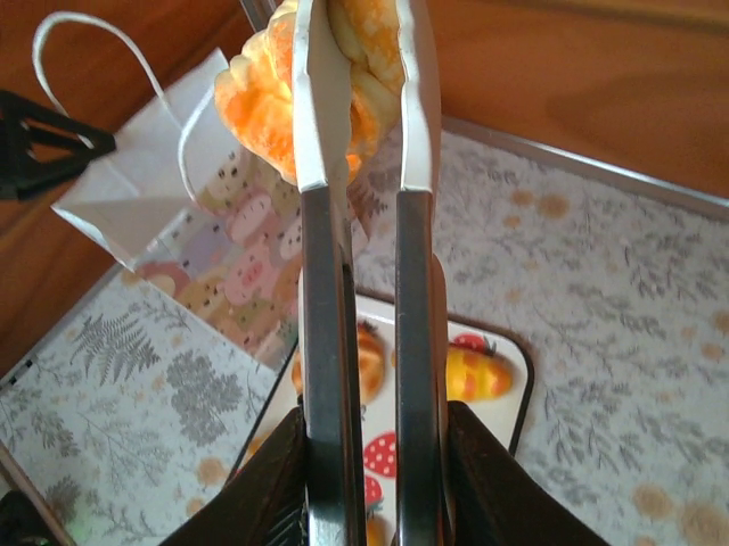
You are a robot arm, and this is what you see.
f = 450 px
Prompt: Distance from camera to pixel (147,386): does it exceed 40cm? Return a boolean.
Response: True

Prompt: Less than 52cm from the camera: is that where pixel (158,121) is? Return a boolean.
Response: True

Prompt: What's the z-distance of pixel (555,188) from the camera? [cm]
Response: About 57.2cm.

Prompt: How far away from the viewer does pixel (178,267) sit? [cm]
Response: About 34.6cm.

